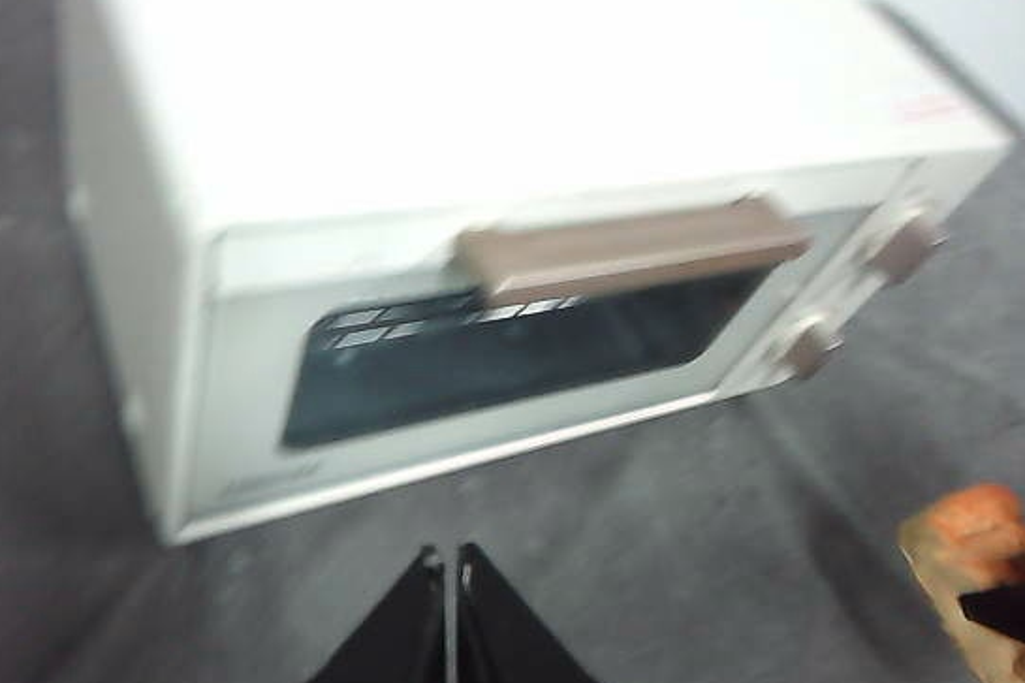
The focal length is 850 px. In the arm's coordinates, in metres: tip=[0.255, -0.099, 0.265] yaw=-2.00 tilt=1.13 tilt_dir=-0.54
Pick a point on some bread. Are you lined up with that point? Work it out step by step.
Bread: pixel (975, 563)
Where the gripper would land if lowered vertically: below the picture
Offset right in the picture ≈ 0.268 m
Offset up in the picture ≈ 0.121 m
Picture right, in the arm's axes = (cos(yaw), sin(yaw)) = (cos(-2.00), sin(-2.00)) = (-0.416, -0.909)
Picture up, in the arm's axes = (-sin(yaw), cos(yaw)) = (0.909, -0.416)
Move = offset right × picture right + offset up × picture up = 0.268 × (-0.416, -0.909) + 0.121 × (0.909, -0.416) = (-0.001, -0.294) m
Target = tip + move = (0.255, -0.099) + (-0.001, -0.294) = (0.254, -0.393) m
Length of the move = √((-0.001)² + (-0.294)²) = 0.294 m
Lined up (within 0.02 m)? 0.294 ≥ 0.02, so no
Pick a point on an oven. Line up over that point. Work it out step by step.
Oven: pixel (495, 83)
Where the gripper would land if lowered vertically: below the picture
Offset right in the picture ≈ 0.021 m
Offset up in the picture ≈ 0.195 m
Picture right, in the arm's axes = (cos(yaw), sin(yaw)) = (cos(-2.00), sin(-2.00)) = (-0.416, -0.909)
Picture up, in the arm's axes = (-sin(yaw), cos(yaw)) = (0.909, -0.416)
Move = offset right × picture right + offset up × picture up = 0.021 × (-0.416, -0.909) + 0.195 × (0.909, -0.416) = (0.169, -0.100) m
Target = tip + move = (0.255, -0.099) + (0.169, -0.100) = (0.424, -0.199) m
Length of the move = √(0.169² + (-0.100)²) = 0.196 m
Lined up already (within 0.02 m)? 0.196 ≥ 0.02, so no
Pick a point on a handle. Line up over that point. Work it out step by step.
Handle: pixel (636, 251)
Where the gripper would land if lowered vertically: below the picture
Offset right in the picture ≈ 0.072 m
Offset up in the picture ≈ 0.145 m
Picture right, in the arm's axes = (cos(yaw), sin(yaw)) = (cos(-2.00), sin(-2.00)) = (-0.416, -0.909)
Picture up, in the arm's axes = (-sin(yaw), cos(yaw)) = (0.909, -0.416)
Move = offset right × picture right + offset up × picture up = 0.072 × (-0.416, -0.909) + 0.145 × (0.909, -0.416) = (0.102, -0.126) m
Target = tip + move = (0.255, -0.099) + (0.102, -0.126) = (0.357, -0.225) m
Length of the move = √(0.102² + (-0.126)²) = 0.162 m
Lined up already (within 0.02 m)? 0.162 ≥ 0.02, so no
